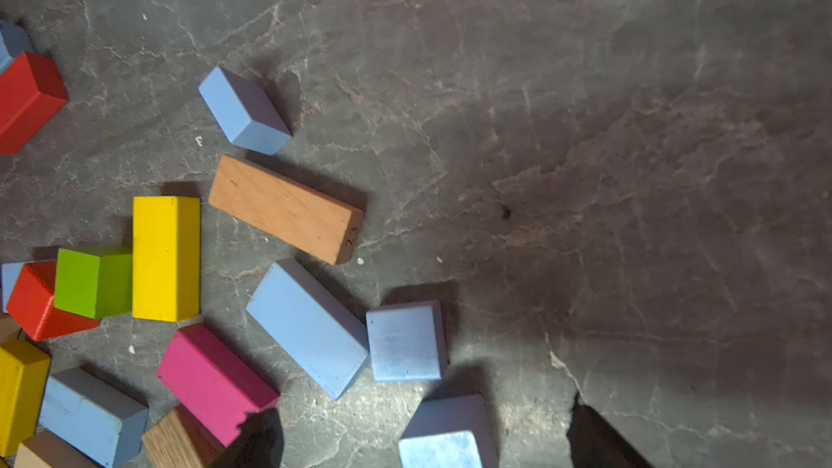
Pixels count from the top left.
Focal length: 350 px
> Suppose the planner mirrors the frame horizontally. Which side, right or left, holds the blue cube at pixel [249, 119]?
right
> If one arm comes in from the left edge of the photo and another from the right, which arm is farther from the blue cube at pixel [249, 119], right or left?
right
